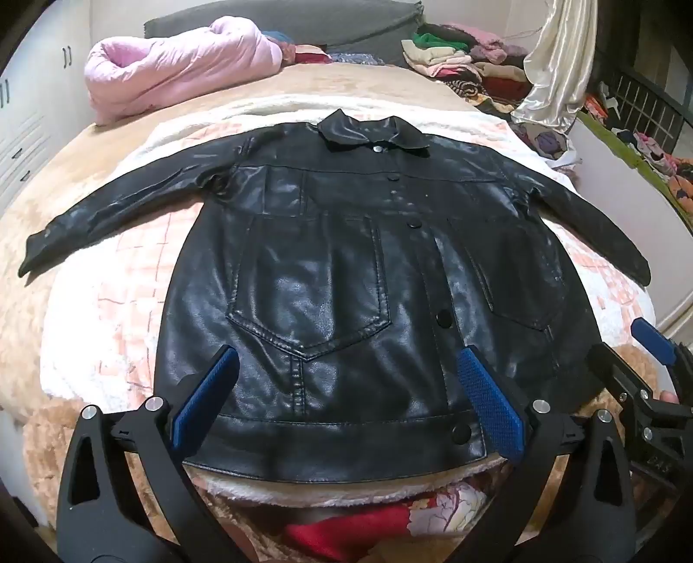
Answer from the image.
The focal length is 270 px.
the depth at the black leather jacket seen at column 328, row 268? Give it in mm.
222 millimeters
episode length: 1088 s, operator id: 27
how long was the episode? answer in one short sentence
the episode was 1088 s long.
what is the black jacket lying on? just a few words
a white and pinkish blanket on the bed
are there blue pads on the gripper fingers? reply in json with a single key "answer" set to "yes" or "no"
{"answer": "yes"}
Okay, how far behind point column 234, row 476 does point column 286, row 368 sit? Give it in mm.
52 millimeters
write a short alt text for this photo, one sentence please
a robot gripper's view of clothing laid out flat on a bed in a bedroom.
